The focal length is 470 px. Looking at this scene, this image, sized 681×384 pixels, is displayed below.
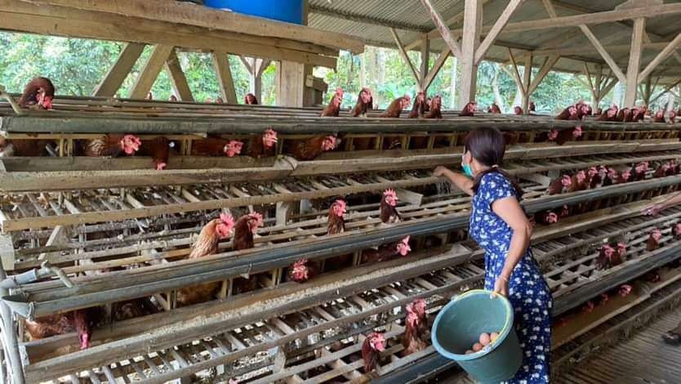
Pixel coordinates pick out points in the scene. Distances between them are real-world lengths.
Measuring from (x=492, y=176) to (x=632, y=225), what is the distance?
154 inches

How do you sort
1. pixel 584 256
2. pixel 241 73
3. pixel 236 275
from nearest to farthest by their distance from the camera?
pixel 236 275 < pixel 584 256 < pixel 241 73

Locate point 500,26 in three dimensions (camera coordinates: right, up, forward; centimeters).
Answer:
(167, 172, 492)

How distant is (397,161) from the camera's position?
2992 mm

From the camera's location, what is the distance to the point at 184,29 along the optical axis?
3.32 m

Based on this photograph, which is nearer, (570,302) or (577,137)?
(570,302)

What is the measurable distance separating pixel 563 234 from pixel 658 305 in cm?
258

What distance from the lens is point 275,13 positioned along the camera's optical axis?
3615mm

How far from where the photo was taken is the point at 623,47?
11.7 metres

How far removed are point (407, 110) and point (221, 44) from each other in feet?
7.72

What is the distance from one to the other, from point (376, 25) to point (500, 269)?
8230 mm

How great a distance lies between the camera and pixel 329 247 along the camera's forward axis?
245cm

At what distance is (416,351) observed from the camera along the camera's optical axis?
9.61 feet

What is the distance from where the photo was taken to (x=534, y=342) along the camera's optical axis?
2.49 m

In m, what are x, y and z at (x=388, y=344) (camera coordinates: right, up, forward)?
(0.32, -1.01, 3.12)

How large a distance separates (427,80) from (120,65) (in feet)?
23.0

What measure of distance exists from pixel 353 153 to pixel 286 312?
1.12 metres

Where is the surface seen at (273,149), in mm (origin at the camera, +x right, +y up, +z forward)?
(-367, 229, 2574)

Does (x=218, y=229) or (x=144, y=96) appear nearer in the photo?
(x=218, y=229)

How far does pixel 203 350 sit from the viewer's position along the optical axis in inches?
88.9

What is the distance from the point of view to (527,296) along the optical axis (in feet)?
7.97

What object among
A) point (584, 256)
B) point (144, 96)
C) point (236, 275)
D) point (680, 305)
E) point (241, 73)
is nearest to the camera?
point (236, 275)

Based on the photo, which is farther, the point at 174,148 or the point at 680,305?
the point at 680,305
